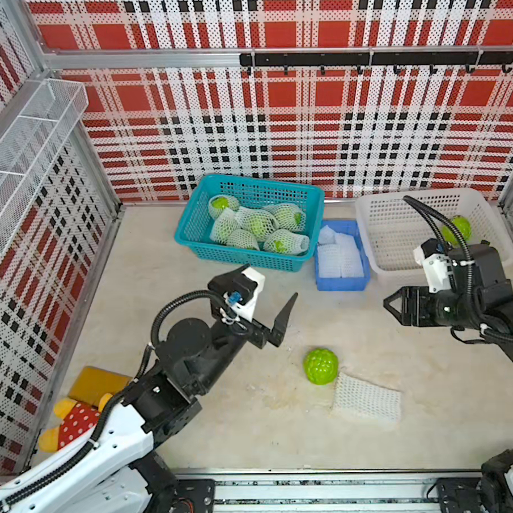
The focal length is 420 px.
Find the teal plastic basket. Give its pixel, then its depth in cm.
(194, 225), 110.2 cm
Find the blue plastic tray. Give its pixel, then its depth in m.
(349, 227), 1.124 m
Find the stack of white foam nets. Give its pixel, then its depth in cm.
(338, 255), 105.8 cm
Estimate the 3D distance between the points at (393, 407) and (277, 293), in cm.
38.2
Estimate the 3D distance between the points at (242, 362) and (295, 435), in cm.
19.0
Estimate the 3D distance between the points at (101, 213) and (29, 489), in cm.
91.4
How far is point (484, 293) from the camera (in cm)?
57.4
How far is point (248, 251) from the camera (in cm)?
104.2
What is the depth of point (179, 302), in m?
0.497
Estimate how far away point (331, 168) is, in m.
1.211
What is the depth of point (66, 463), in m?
0.466
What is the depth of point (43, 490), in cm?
44.6
